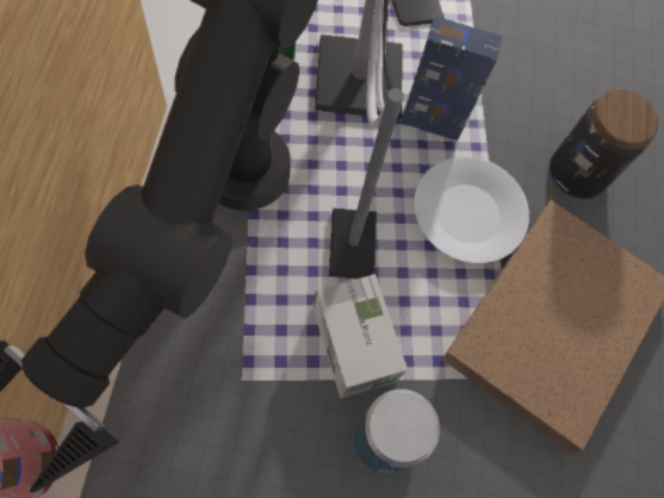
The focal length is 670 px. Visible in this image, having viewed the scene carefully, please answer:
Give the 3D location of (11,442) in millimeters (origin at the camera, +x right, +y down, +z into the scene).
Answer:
(-267, 162, 574)

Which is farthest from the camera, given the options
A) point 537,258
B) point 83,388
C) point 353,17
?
point 353,17

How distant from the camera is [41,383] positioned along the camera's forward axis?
56.5cm

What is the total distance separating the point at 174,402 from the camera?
0.749 meters

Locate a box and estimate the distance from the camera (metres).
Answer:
(559, 326), 0.782 metres

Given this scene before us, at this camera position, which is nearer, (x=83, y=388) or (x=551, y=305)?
(x=83, y=388)

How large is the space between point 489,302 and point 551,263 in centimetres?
9.9

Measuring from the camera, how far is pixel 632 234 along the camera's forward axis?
87.8 centimetres

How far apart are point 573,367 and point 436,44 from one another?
40.5 cm

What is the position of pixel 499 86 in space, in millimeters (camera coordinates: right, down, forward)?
(241, -235, 952)

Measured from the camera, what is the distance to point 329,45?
3.062 feet

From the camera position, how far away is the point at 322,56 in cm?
92.5

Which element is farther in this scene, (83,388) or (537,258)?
(537,258)

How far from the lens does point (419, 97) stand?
0.847 m

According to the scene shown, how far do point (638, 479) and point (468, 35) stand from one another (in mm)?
548

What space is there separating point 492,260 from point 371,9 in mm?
338

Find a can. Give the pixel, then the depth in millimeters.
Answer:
(397, 431), 647 millimeters

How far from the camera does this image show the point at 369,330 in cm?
73.0

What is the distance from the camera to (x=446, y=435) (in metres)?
0.758
